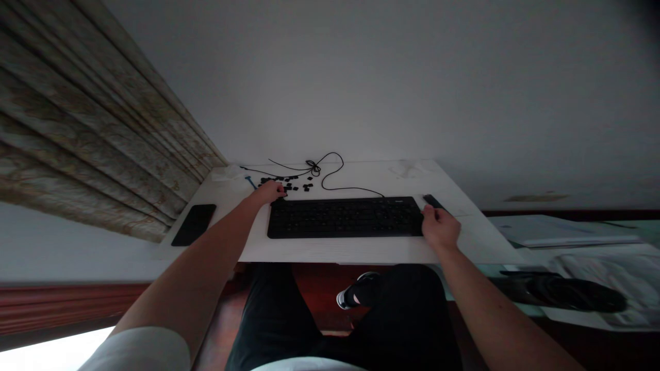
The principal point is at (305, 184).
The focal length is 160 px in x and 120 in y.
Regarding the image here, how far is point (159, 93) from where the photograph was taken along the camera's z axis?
0.381 meters

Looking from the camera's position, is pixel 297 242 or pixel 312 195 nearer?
pixel 297 242

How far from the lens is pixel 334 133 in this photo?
60.1 centimetres

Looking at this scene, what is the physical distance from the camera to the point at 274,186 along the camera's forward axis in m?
0.476

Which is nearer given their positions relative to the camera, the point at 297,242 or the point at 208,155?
the point at 297,242

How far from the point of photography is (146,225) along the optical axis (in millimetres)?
418

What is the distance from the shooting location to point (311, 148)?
619 millimetres

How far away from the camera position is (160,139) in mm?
419

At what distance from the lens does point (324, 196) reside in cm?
50.7

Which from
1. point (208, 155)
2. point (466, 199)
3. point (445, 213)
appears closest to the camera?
point (445, 213)

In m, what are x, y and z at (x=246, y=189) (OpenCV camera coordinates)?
(-0.207, 0.022, 0.566)

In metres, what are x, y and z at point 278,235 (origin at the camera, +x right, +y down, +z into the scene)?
(-0.069, 0.176, 0.418)

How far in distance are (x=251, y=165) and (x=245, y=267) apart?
851 mm

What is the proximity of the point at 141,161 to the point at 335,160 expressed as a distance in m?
0.538

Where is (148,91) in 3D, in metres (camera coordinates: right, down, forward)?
(-0.350, -0.277, 0.358)

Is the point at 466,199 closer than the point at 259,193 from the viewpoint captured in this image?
No

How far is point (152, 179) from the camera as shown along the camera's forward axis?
40.1 cm

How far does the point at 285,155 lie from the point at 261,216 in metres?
0.319

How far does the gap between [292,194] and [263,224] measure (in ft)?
0.491

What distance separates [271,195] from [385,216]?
323 mm

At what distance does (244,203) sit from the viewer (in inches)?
14.83

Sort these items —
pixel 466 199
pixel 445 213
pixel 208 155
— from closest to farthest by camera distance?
pixel 445 213, pixel 466 199, pixel 208 155

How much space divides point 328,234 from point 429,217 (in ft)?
0.816
